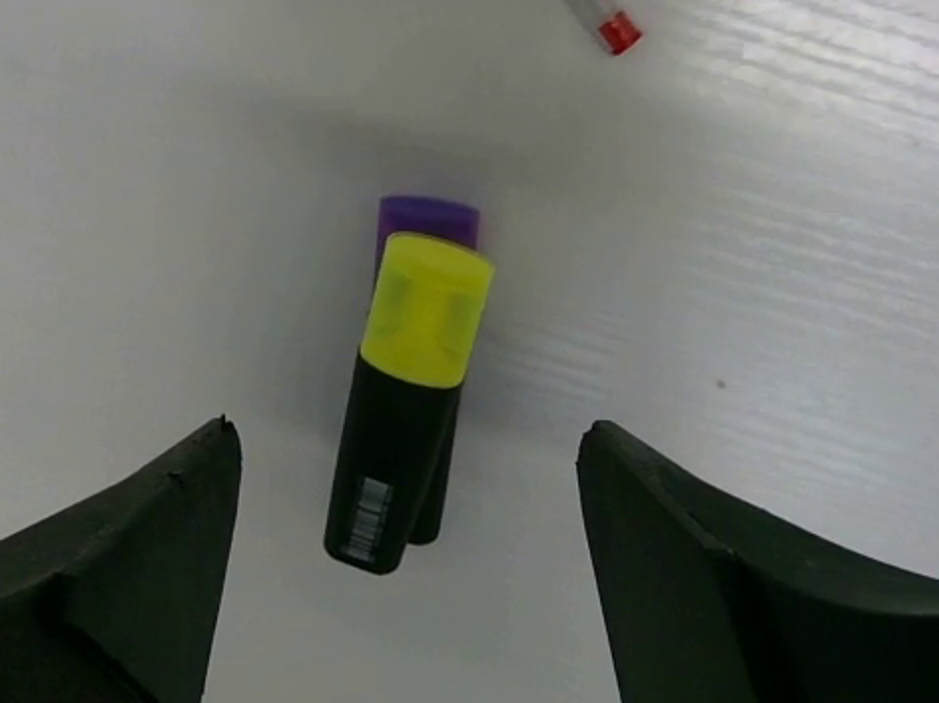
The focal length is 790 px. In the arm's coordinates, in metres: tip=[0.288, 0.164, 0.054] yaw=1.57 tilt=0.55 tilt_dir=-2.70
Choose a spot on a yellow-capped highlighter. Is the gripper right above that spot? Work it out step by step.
Yellow-capped highlighter: at (411, 371)
Going straight down, the gripper lands at: (455, 347)
Gap right in the picture ≈ -0.011 m
Gap up in the picture ≈ -0.007 m
Picture right, in the arm's axes = (cos(yaw), sin(yaw)) = (cos(1.57), sin(1.57)) = (0.001, 1.000)
Picture up, in the arm's axes = (-sin(yaw), cos(yaw)) = (-1.000, 0.001)
Move = gap right × picture right + gap up × picture up = -0.011 × (0.001, 1.000) + (-0.007) × (-1.000, 0.001) = (0.007, -0.011) m
New position = tip + move = (0.288, 0.164) + (0.007, -0.011) = (0.295, 0.153) m
Distance to move = √(0.007² + (-0.011)²) = 0.013 m
Lined up (within 0.02 m)? 0.013 < 0.02, so yes
